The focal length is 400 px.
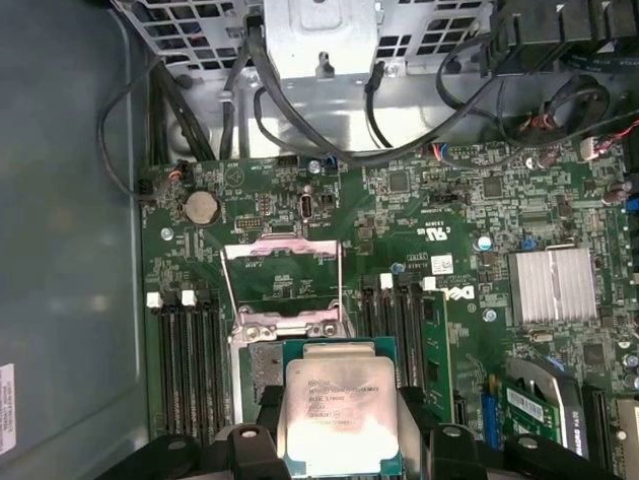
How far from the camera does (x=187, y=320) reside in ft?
0.797

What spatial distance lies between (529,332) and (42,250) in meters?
0.260

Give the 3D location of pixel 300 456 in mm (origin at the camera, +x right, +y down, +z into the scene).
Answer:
(-7, 83, 152)

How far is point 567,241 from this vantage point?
0.246m

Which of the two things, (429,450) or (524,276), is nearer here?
(429,450)

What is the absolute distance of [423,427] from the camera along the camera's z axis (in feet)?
0.380

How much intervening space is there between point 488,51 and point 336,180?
4.20 inches

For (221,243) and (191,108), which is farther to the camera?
(191,108)

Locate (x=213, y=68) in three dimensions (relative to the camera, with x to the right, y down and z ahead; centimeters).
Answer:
(-6.9, -11.2, 26.2)

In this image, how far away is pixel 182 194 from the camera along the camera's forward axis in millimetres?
252

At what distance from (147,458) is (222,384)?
149mm

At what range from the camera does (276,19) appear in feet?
0.573

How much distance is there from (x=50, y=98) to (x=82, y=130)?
0.025m

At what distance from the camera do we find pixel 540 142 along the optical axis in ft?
0.813

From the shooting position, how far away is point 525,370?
0.200 meters

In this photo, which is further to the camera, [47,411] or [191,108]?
[191,108]

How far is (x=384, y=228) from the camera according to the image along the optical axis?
0.817 ft

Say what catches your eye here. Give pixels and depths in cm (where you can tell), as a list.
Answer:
- silver heat sink [553, 283]: 23.5 cm
- cpu cover [285, 247]
- thin locking levers [229, 290]: 23.4 cm
